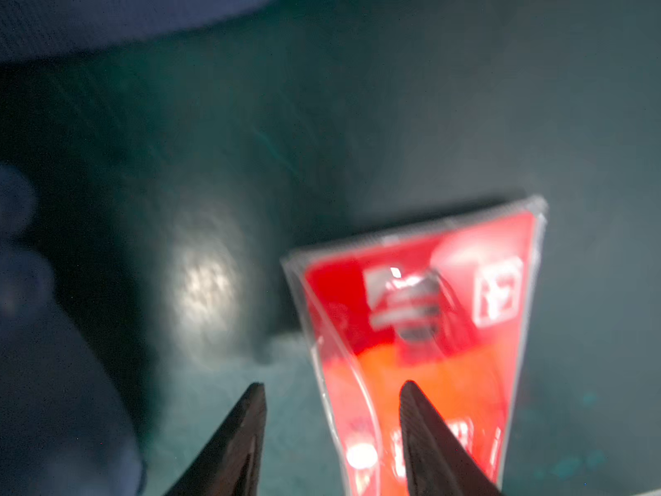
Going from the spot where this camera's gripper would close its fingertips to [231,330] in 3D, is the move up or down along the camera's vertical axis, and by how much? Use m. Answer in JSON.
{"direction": "up", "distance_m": 0.020}

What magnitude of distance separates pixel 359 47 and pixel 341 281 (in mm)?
64

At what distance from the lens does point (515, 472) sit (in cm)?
16.4

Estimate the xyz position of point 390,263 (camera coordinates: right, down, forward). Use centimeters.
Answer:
(2.0, 0.5, 9.5)

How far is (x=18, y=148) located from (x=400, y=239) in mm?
107

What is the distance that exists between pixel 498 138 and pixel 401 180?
1.24 inches

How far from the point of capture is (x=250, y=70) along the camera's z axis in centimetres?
6.9

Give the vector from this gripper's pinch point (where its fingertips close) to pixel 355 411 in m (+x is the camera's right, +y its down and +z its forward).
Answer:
(0.013, 0.017, 0.025)

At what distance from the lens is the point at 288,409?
12.0 centimetres

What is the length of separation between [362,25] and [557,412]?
188 mm

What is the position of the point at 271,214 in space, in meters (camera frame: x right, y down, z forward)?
(-0.018, -0.010, 0.085)

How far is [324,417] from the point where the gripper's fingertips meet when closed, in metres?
0.036

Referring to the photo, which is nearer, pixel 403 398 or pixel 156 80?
pixel 156 80

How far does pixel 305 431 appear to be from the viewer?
0.416 ft

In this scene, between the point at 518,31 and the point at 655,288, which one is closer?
the point at 518,31

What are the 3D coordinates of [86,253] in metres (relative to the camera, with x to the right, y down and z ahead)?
(-0.073, 0.001, 0.082)

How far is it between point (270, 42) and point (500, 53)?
0.203 feet

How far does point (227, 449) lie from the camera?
6.8cm

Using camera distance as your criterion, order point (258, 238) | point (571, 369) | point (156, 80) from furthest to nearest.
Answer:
point (571, 369) > point (258, 238) > point (156, 80)

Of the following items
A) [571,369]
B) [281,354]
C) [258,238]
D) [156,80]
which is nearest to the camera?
[156,80]

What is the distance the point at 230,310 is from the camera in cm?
9.6

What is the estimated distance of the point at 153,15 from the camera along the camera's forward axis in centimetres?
6.2

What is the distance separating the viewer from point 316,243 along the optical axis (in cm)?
9.1

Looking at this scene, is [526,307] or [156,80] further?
[526,307]

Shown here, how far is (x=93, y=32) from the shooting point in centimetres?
6.1

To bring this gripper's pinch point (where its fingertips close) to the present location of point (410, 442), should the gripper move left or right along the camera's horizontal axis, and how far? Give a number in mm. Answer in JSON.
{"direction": "right", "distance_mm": 28}

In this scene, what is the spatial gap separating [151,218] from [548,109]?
4.81 inches
